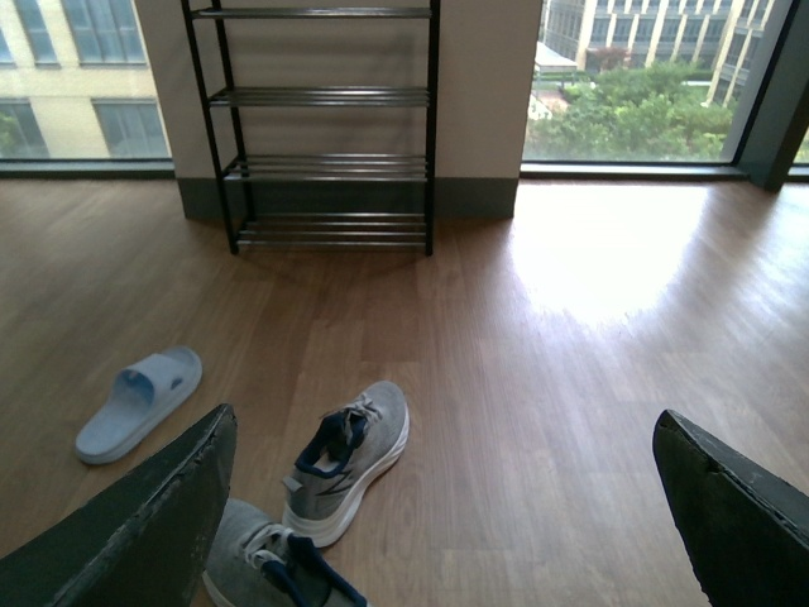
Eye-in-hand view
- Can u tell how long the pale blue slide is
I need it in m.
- 0.225 m.
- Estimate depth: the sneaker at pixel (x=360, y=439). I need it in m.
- 0.640 m.
